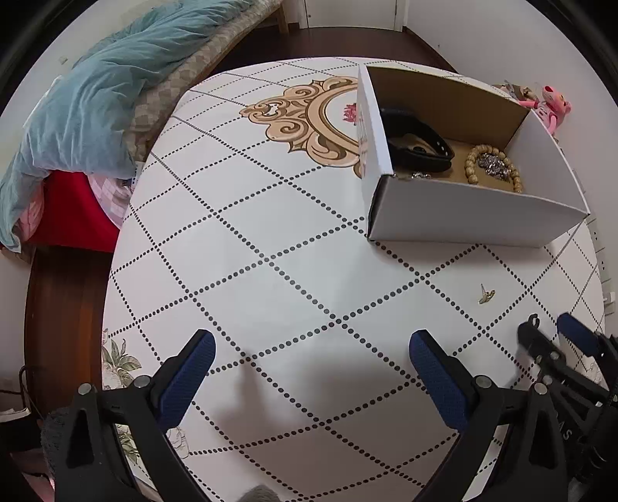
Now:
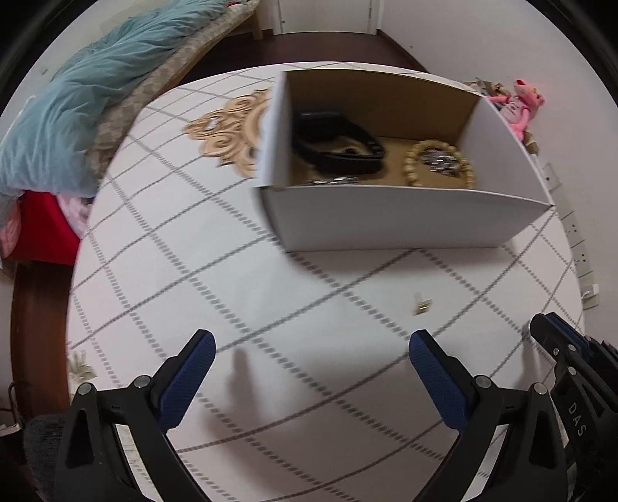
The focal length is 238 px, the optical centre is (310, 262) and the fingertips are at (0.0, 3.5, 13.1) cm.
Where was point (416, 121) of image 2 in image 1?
[474, 127]
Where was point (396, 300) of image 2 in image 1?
[465, 289]
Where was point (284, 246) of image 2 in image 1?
[368, 234]
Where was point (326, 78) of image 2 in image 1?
[404, 78]
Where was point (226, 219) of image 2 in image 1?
[307, 204]
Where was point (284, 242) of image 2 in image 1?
[372, 231]
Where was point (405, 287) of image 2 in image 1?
[472, 278]
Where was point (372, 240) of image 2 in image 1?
[449, 233]
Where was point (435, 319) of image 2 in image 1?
[495, 308]
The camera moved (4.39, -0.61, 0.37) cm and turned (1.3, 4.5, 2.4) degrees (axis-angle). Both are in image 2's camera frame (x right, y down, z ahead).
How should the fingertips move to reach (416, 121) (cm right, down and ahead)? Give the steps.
Same point in image 1: (474, 127)
Lens distortion: too large to triangulate
Estimated depth ~ 17.3 cm
Right of the camera ~ 9.7 cm
Down from the camera ~ -12.8 cm
Offset = (right, down, depth) - fingertips = (9.7, -12.8, 17.3) - (0.0, 3.5, 13.1) = (9.7, -16.3, 4.2) cm
Between the fingers? no
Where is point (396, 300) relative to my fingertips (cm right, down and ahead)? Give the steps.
Same point in image 1: (465, 289)
Lens distortion: too large to triangulate
Estimated depth ~ 14.6 cm
Right of the camera ~ 5.6 cm
Down from the camera ~ 2.5 cm
Offset = (right, down, depth) - fingertips = (5.6, 2.5, 14.6) - (0.0, 3.5, 13.1) = (5.6, -1.0, 1.5) cm
Between the fingers? no
